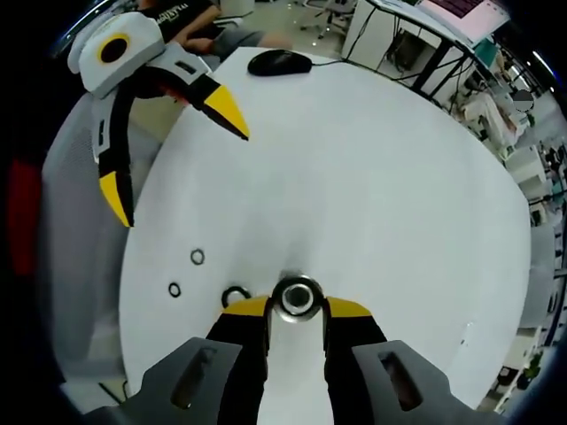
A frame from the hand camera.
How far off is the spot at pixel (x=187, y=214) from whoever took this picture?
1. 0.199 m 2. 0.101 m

1.

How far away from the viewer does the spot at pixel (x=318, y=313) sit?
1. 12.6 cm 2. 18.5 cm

2.

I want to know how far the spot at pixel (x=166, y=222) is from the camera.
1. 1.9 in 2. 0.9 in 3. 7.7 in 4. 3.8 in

3.

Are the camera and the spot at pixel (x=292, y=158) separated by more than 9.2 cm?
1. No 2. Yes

2.

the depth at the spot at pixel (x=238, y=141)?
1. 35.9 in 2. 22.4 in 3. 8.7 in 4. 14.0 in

3.

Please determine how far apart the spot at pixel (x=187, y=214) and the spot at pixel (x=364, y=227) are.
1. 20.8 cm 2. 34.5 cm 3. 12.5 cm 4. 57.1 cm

1.

